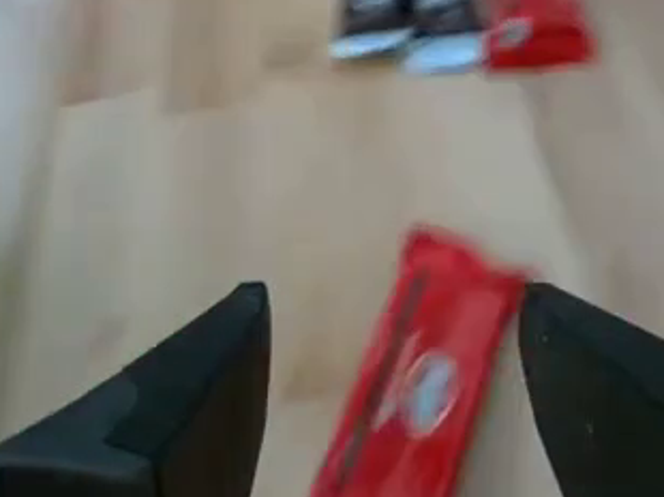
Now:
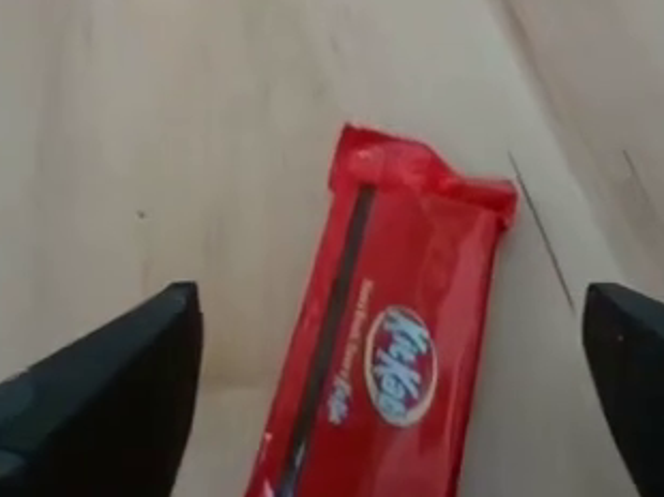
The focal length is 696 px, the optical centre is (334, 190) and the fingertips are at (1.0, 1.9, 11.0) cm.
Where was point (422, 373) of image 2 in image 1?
[443, 400]
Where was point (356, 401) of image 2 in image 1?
[396, 414]
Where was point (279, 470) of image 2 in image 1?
[343, 448]
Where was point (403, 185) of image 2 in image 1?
[447, 272]
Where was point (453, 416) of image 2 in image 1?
[459, 429]
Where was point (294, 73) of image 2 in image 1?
[385, 185]
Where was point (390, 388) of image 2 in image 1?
[420, 408]
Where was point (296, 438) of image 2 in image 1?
[356, 432]
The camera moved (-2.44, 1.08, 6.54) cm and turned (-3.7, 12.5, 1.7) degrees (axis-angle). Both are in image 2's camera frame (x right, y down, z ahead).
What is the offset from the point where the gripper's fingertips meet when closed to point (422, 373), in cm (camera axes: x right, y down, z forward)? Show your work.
Same point in image 1: (443, 400)
Lens distortion: small
Without the rotation = (443, 400) rotated by (3.7, -12.5, -1.7) degrees = (295, 349)
Disparity in x = 295 - 422 = -127 px
Pixels from centre = 295 - 334 = -39 px
Depth = (focal length * move right - pixels from centre * move ahead) / disparity = (696 * (-2.44) - (-39) * 6.54) / (-127) = (-1698.24 - (-255.06)) / (-127) = -1443.18 / (-127) = 11.4 cm
Right of the camera = (x - centre x) * depth / focal length = (422 - 334) * 11.4 / 696 = 1.4 cm
Down from the camera = (y - centre y) * depth / focal length = (373 - 190) * 11.4 / 696 = 3.0 cm
Offset = (right, down, depth) - fingertips = (1.4, 3.0, 11.4) - (1.0, 1.9, 11.0) = (0.4, 1.1, 0.4) cm
Between the fingers? maybe
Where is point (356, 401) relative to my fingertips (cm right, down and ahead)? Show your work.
Same point in image 1: (396, 414)
Lens distortion: small
Without the rotation = (396, 414) rotated by (3.7, -12.5, -1.7) degrees = (250, 366)
Disparity in x = 250 - 356 = -106 px
Pixels from centre = 250 - 334 = -84 px
Depth = (focal length * move right - pixels from centre * move ahead) / disparity = (696 * (-2.44) - (-84) * 6.54) / (-106) = (-1698.24 - (-549.36)) / (-106) = -1148.88 / (-106) = 10.8 cm
Right of the camera = (x - centre x) * depth / focal length = (356 - 334) * 10.8 / 696 = 0.3 cm
Down from the camera = (y - centre y) * depth / focal length = (401 - 190) * 10.8 / 696 = 3.3 cm
Offset = (right, down, depth) - fingertips = (0.3, 3.3, 10.8) - (1.0, 1.9, 11.0) = (-0.7, 1.4, -0.2) cm
Between the fingers? maybe
